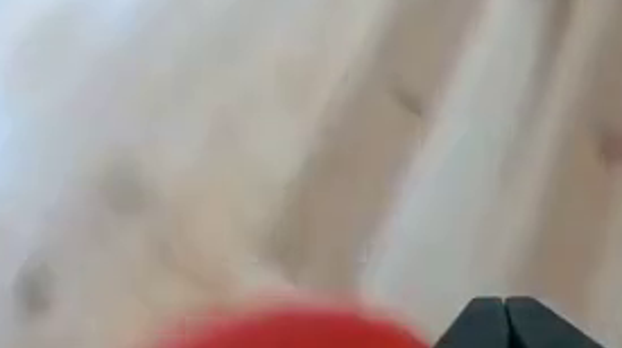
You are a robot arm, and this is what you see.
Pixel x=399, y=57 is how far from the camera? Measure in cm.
35
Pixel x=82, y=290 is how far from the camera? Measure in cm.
30
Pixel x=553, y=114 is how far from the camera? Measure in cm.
32
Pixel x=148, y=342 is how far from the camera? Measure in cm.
29
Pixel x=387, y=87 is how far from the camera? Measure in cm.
34
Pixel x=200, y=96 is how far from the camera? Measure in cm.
35
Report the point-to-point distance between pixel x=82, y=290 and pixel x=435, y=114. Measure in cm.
16
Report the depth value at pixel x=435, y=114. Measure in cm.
33
